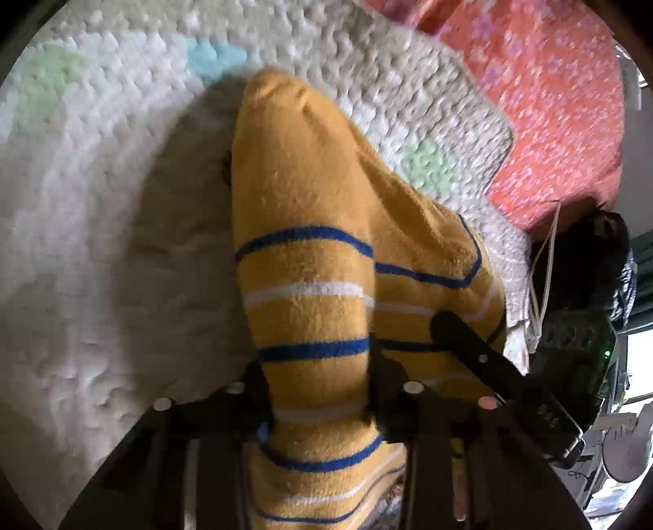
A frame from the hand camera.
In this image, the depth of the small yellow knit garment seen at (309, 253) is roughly 0.085 meters.
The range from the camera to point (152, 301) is 0.109 meters.
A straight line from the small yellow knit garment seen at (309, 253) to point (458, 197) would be 0.286 meters long.
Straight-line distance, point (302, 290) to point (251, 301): 0.021 meters.
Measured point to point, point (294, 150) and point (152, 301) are 0.105 meters apart.
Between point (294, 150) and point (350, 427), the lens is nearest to point (350, 427).
